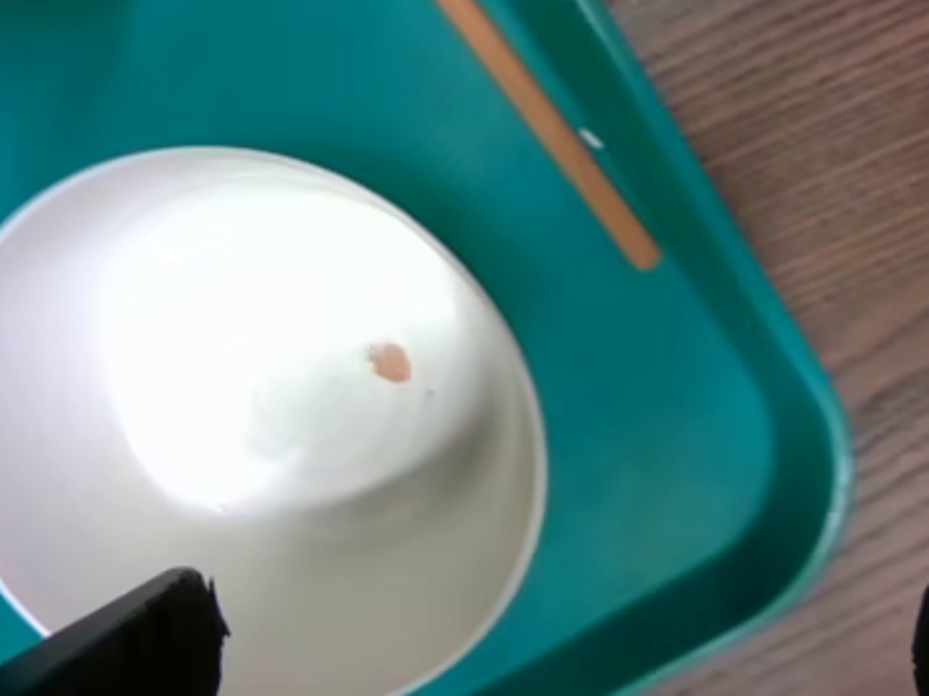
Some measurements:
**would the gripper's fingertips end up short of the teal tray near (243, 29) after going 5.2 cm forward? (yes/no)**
Yes.

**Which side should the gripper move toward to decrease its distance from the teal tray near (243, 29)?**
Left.

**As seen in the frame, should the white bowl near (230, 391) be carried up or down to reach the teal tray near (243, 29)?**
Up.

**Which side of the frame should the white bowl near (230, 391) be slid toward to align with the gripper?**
Right.

